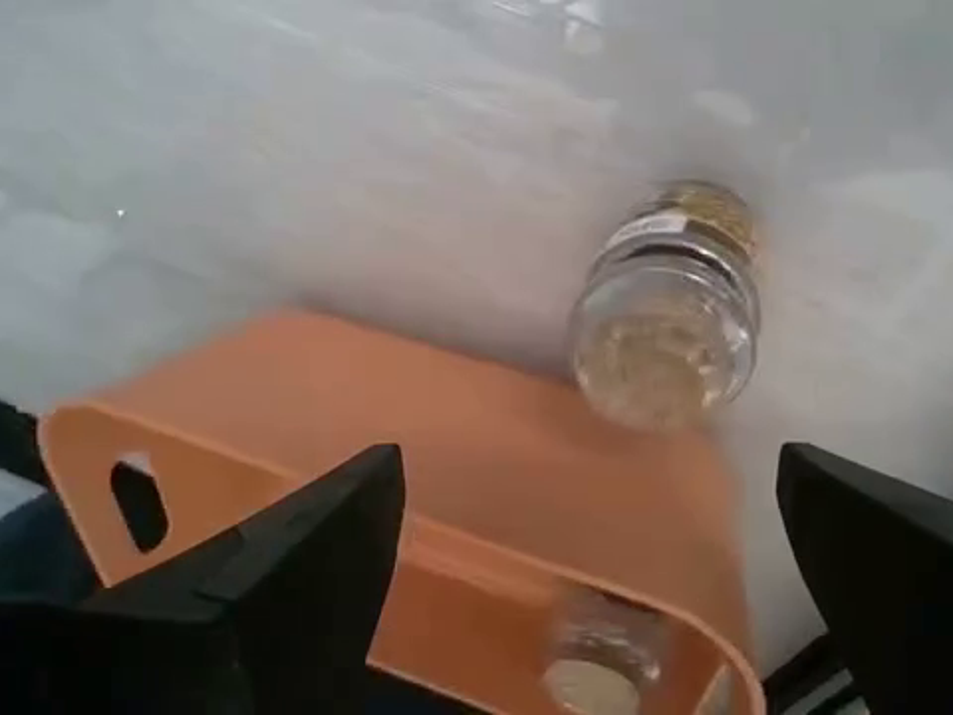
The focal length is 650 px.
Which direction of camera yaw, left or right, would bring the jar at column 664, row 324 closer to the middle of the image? right
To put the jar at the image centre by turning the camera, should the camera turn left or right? right
